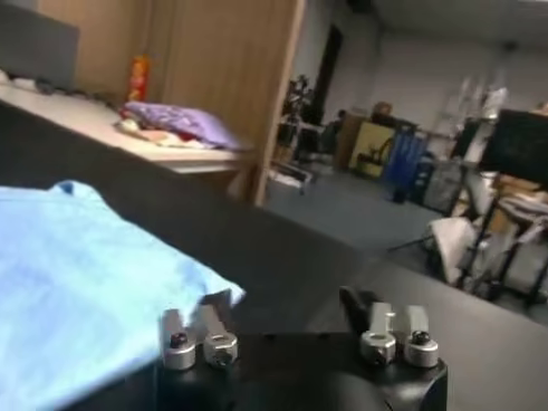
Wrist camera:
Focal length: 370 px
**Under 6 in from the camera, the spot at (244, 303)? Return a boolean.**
False

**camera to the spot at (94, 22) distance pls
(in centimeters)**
174.0 cm.

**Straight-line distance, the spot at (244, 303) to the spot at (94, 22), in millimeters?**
1896 mm.

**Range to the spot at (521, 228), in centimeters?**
183.4 cm.

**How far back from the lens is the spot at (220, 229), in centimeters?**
48.2 cm.

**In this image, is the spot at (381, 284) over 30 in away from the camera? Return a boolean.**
False

